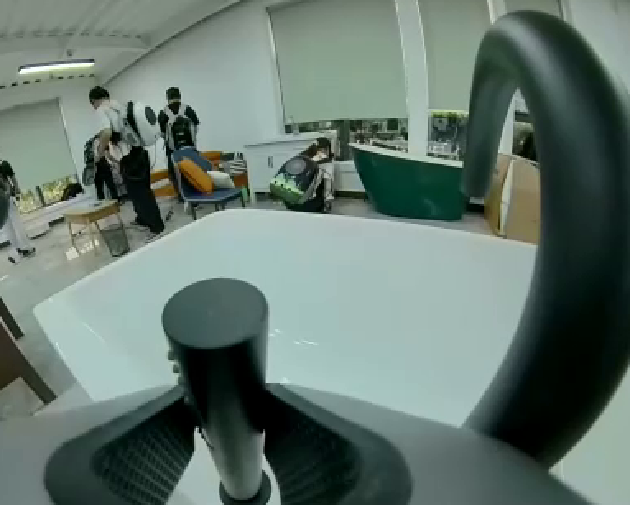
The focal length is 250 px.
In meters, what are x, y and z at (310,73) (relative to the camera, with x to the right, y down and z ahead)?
(0.062, -2.171, 2.754)

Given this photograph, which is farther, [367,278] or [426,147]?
[426,147]

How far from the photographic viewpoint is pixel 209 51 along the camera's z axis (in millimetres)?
2743

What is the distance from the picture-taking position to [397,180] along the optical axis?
2.274 metres

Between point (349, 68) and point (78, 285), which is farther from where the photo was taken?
point (349, 68)

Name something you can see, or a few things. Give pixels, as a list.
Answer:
- spout [579,242]

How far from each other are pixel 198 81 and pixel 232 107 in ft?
2.385

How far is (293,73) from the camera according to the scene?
2.784 meters

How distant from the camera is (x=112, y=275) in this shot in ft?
1.546

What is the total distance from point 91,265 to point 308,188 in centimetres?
203.7

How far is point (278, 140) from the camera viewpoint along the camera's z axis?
261.3 centimetres

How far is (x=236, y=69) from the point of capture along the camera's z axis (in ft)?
9.258

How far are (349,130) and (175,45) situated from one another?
9.503ft

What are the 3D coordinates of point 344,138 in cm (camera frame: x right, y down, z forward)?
(41.6, -139.9, 307.5)

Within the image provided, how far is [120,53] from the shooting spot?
2748mm

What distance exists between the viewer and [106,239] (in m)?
1.721

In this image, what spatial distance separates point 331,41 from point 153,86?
9.472 feet
